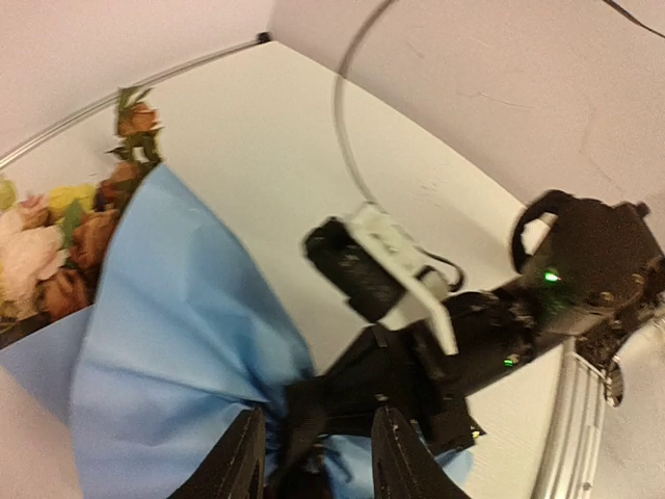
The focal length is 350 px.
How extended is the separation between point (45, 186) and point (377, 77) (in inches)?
22.58

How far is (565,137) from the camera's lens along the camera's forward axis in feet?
1.587

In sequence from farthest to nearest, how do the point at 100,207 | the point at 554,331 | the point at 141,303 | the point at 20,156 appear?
1. the point at 20,156
2. the point at 100,207
3. the point at 141,303
4. the point at 554,331

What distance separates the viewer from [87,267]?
207 mm

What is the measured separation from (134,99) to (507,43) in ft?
1.745

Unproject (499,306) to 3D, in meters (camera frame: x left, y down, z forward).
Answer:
(-0.105, 0.038, 0.192)

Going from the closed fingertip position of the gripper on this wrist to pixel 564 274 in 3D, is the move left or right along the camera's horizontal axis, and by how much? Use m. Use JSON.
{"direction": "right", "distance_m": 0.106}

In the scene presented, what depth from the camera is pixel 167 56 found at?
1.614ft

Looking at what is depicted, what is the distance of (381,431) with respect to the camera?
0.078 meters

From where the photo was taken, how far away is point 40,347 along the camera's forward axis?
0.166 m

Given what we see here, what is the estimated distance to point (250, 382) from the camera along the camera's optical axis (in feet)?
0.698

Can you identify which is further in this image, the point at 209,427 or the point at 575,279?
the point at 209,427

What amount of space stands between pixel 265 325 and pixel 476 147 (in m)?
0.536

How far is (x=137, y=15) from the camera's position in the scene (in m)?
0.382

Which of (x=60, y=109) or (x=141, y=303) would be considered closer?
(x=141, y=303)

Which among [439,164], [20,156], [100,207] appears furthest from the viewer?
[439,164]

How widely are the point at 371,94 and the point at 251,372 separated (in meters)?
0.586

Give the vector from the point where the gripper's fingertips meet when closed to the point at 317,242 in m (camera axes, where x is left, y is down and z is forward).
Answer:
(0.003, -0.052, 0.073)

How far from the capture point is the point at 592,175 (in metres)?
0.490

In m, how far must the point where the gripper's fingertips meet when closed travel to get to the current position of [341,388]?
0.107

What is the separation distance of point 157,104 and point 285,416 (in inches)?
17.06

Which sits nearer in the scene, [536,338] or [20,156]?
[536,338]

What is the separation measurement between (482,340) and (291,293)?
19.5 centimetres

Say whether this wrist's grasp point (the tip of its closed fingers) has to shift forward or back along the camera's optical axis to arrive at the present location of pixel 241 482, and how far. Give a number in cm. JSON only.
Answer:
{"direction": "back", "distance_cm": 3.3}

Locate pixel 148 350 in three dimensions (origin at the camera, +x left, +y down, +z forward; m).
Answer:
(0.097, 0.060, 0.174)

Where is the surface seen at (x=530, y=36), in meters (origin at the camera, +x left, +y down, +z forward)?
(-0.323, -0.322, 0.423)

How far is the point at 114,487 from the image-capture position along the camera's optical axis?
0.137 meters
